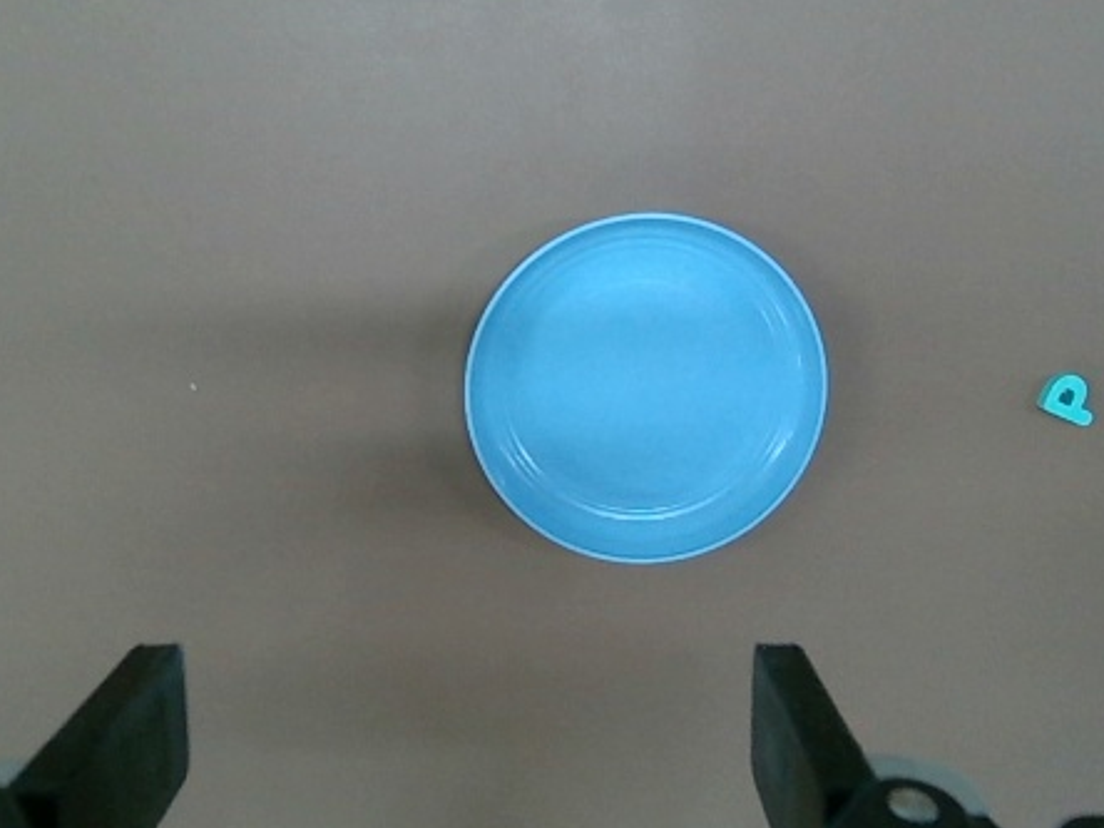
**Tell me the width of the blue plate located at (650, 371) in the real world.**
7.7 inches

